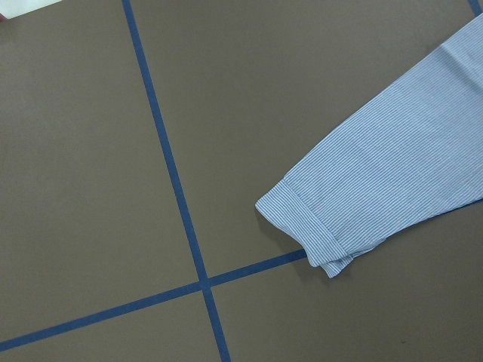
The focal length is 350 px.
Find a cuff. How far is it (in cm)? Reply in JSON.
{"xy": [309, 226], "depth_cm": 37.6}
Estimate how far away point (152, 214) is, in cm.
40.4
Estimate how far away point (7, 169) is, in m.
0.426
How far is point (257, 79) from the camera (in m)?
0.420
